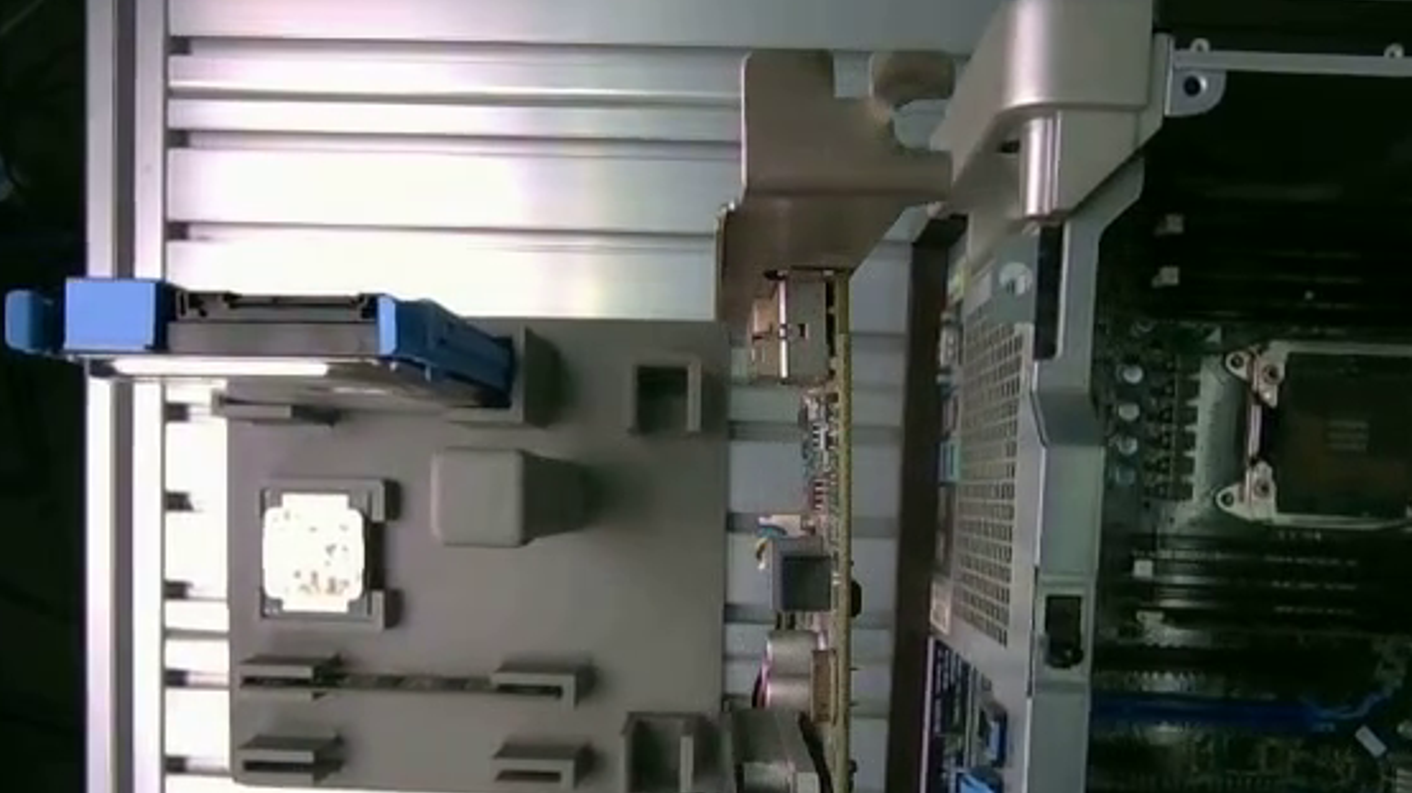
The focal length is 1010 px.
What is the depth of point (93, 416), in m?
0.45
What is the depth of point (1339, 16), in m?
0.26
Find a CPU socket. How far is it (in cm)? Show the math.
Location: (1352, 424)
Endpoints: (1335, 526), (1345, 345)
Size in the image = √((1345 − 1335)² + (526 − 345)²) = 181 px
Real size ≈ 7.4 cm
Depth = focal length × real size / size in the image = 1010 × 7.4 / 181 = 41.3 cm
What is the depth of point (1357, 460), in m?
0.41
